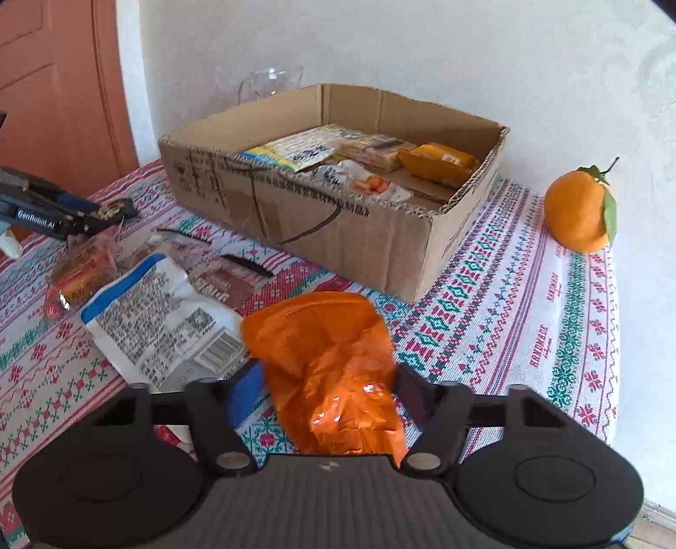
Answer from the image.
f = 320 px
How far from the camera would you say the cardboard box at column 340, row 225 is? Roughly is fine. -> 18 centimetres
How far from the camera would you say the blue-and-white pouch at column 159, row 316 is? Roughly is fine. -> 17 centimetres
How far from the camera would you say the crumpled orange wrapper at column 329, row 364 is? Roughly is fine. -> 13 centimetres
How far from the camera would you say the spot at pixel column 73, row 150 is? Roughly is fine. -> 62 centimetres
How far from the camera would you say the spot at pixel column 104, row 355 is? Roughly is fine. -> 16 centimetres
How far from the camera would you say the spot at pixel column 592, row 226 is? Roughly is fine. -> 23 centimetres
